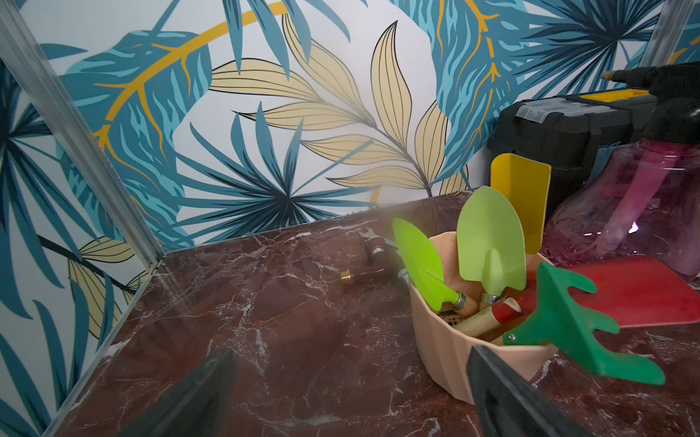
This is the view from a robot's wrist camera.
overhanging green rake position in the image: (575, 325)
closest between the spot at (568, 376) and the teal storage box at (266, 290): not in view
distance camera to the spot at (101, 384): 12 inches
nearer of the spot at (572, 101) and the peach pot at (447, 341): the peach pot at (447, 341)
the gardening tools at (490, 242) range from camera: 10 inches
